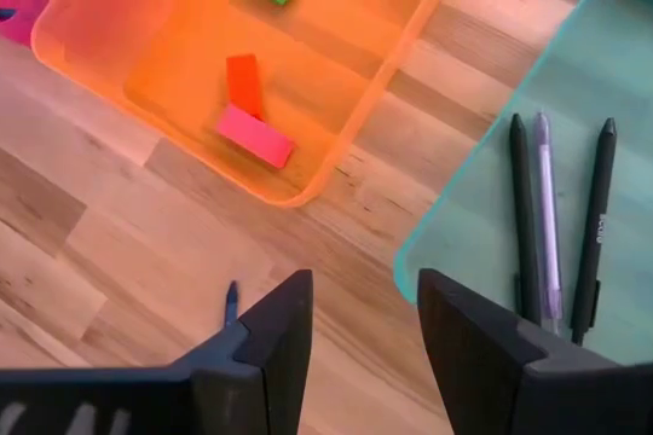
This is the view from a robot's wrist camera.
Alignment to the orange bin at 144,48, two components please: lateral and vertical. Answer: Move the gripper 0.150 m left and 0.072 m up.
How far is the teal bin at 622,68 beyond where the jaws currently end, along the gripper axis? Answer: 0.184 m from the fingertips.
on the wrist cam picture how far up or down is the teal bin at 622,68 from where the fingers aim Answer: That's 0.059 m up, gripper frame.
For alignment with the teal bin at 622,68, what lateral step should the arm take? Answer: 0.183 m right or so.
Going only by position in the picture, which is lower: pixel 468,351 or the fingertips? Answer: Pixel 468,351 is lower in the picture.
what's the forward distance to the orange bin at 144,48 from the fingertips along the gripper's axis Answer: The orange bin at 144,48 is 0.217 m ahead.
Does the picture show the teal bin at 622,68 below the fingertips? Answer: No.
